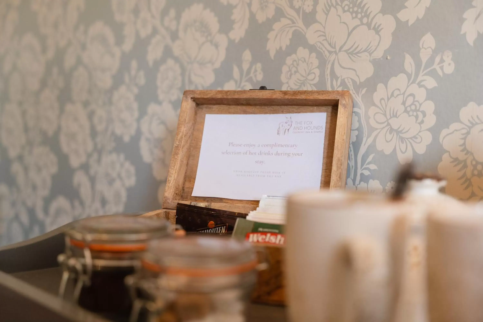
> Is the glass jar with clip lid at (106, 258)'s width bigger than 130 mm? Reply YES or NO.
NO
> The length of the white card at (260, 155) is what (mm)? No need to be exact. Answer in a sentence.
A ruler laid along the white card at (260, 155) would read about 179 mm.
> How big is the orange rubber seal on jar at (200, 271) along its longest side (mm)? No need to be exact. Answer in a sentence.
Measured end to end, the orange rubber seal on jar at (200, 271) is approximately 85 mm.
